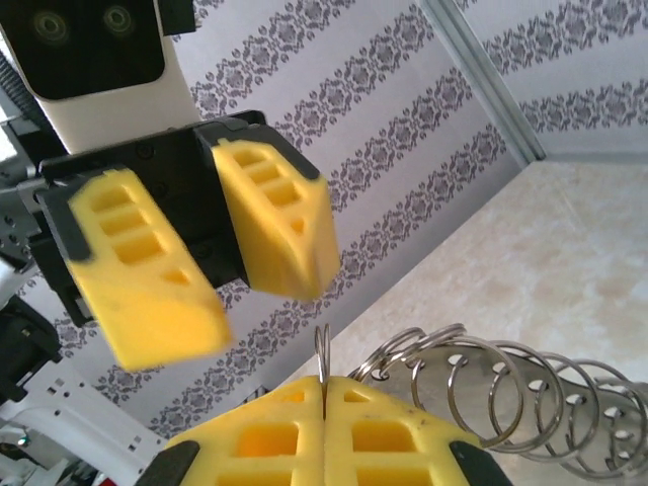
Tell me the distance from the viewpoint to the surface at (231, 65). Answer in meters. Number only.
0.680
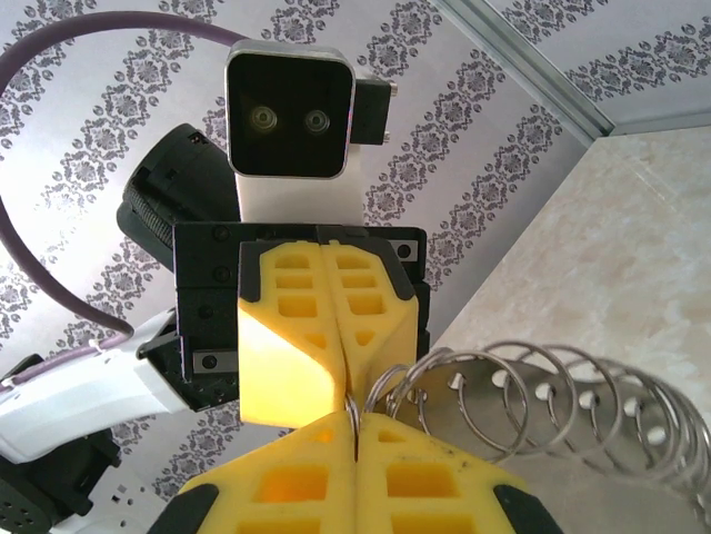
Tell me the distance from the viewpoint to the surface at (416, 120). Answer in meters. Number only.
0.700
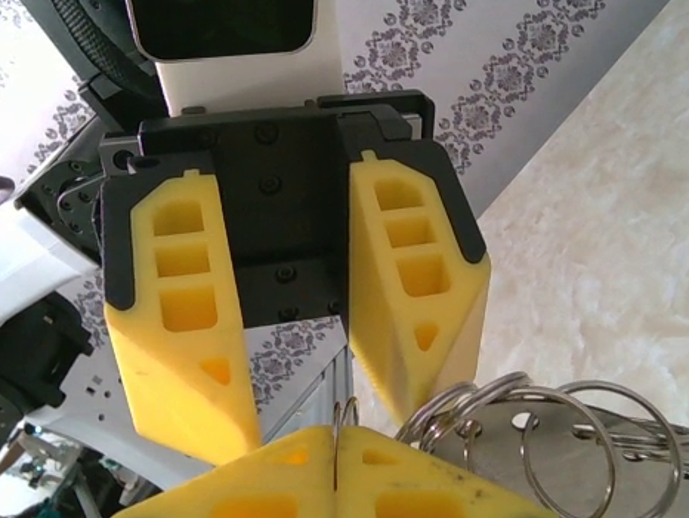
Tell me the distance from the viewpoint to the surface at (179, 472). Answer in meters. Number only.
0.524
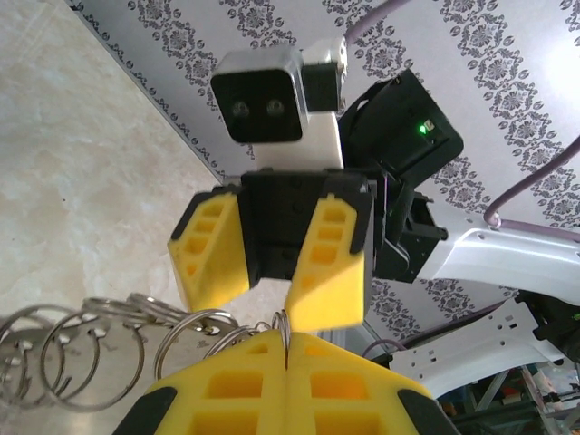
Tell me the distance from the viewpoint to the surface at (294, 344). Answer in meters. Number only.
0.083
